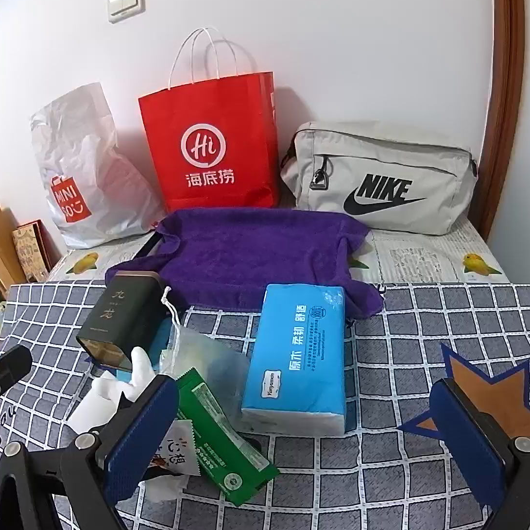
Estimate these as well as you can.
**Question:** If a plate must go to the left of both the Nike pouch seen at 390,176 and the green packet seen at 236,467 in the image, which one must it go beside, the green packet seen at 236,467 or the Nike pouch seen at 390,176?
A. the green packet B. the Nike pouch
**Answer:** A. the green packet

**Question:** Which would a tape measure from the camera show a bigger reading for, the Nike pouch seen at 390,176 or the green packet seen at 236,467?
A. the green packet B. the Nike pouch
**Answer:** B. the Nike pouch

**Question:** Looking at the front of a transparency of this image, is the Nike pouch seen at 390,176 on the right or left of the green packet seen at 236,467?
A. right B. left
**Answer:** A. right

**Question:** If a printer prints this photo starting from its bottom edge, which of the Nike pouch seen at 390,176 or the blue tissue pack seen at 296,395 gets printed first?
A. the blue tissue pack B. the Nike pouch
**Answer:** A. the blue tissue pack

